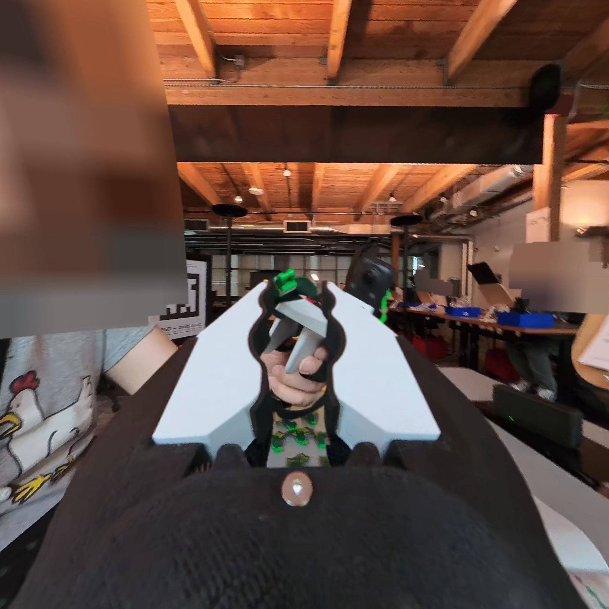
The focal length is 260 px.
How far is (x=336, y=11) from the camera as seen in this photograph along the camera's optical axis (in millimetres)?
2122

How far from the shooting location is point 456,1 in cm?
227.4

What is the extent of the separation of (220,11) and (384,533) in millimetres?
3585

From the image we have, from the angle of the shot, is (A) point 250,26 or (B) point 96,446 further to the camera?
(A) point 250,26

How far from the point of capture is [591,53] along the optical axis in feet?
8.331

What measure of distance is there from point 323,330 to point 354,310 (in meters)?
0.090

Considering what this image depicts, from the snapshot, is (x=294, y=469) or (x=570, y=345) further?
(x=570, y=345)

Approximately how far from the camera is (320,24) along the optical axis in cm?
247.0

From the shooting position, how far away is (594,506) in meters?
0.290

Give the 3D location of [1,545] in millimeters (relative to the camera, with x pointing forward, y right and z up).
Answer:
(242, -283, -225)

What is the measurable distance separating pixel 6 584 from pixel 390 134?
11.595ft

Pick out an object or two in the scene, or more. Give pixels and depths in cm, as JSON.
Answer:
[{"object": "black box", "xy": [539, 419], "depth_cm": 43.2}, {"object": "printed sheet", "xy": [593, 589], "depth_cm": 20.0}]

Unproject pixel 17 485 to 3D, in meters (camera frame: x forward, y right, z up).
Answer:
(0.277, -0.306, -0.194)

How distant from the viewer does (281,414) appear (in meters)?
0.291

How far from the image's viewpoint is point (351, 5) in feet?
7.516

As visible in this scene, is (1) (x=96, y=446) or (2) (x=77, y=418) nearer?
(1) (x=96, y=446)

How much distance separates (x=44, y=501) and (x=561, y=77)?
4.738 meters

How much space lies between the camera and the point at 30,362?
1.002 ft
